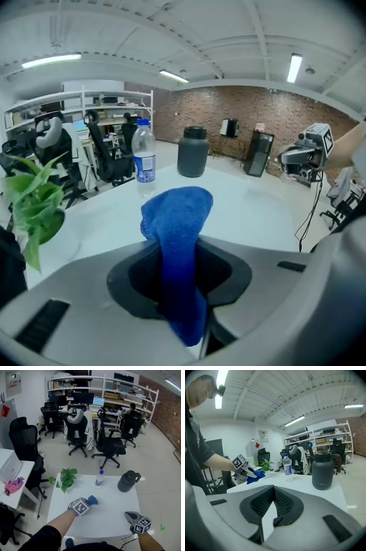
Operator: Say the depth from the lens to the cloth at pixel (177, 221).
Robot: Roughly 0.09 metres.
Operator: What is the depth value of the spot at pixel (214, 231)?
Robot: Roughly 0.26 metres.
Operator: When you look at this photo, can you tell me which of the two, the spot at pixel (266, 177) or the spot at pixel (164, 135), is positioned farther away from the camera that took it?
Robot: The spot at pixel (164, 135).
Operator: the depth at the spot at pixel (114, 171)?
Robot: Roughly 1.05 metres.
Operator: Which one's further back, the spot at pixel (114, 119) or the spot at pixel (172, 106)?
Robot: The spot at pixel (172, 106).
